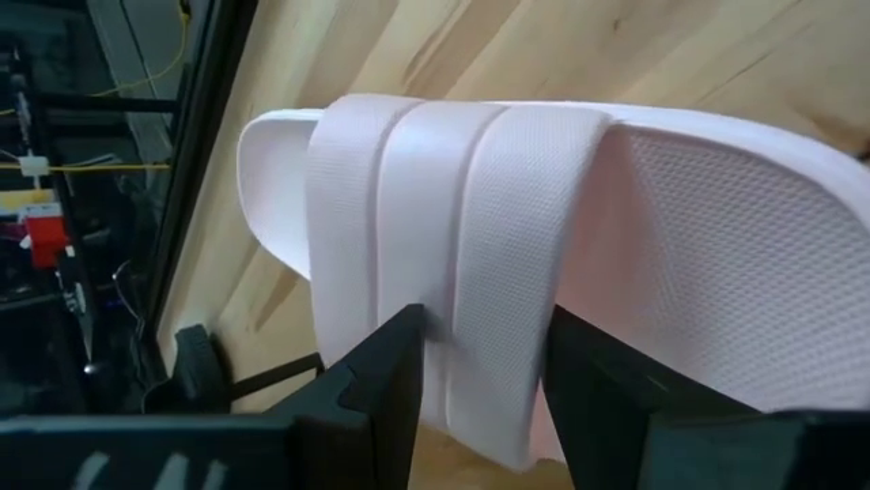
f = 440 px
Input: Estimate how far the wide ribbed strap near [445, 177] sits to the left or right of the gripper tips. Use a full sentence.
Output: I need to move sideways to line up with the wide ribbed strap near [445, 177], and the move is 0.4 inches left.
